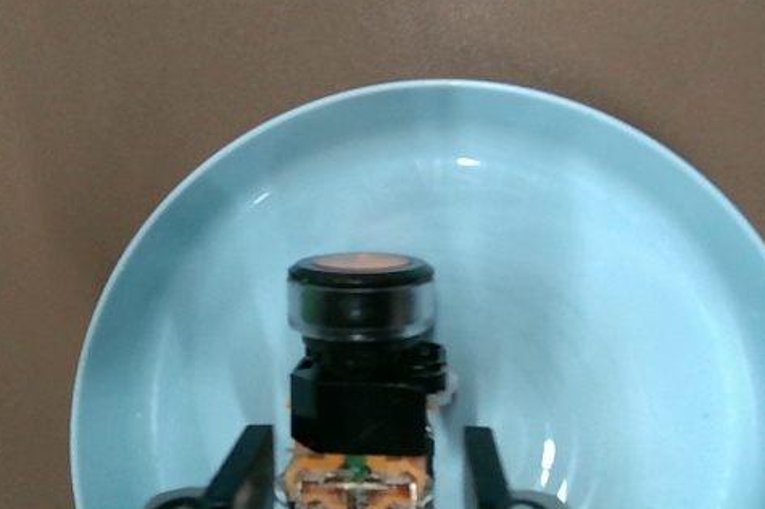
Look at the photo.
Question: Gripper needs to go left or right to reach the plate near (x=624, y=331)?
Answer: right

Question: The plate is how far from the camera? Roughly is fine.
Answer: 161 millimeters

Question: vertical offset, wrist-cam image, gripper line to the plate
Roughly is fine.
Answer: 40 millimeters up

